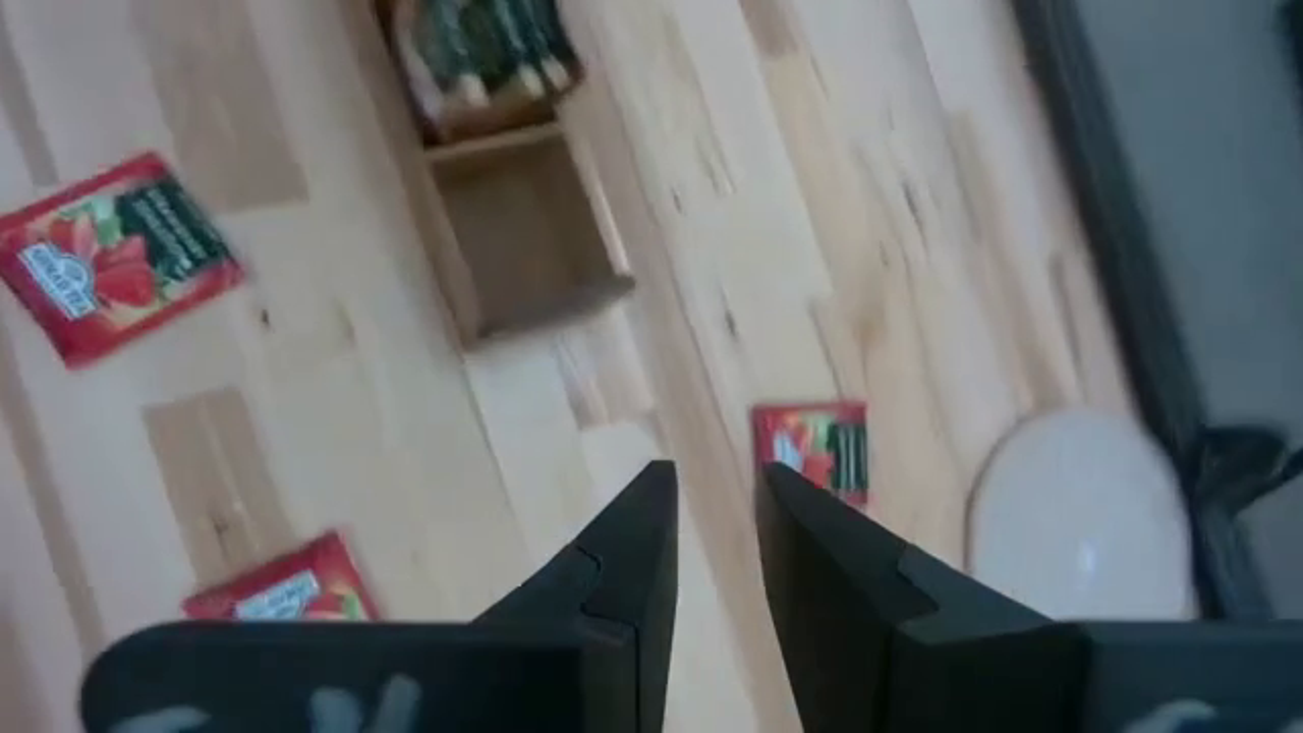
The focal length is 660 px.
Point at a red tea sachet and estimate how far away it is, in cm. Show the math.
Position in the image: (115, 255)
Edges: (75, 186), (150, 329)
Apparent size = √((150 − 75)² + (329 − 186)²) = 161 px
True size ≈ 6.6 cm
Distance = focal length × true size ÷ apparent size = 660 × 6.6 ÷ 161 = 27.1 cm
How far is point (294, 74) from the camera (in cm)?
30.8
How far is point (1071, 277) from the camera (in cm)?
47.1
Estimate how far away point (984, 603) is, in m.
0.061
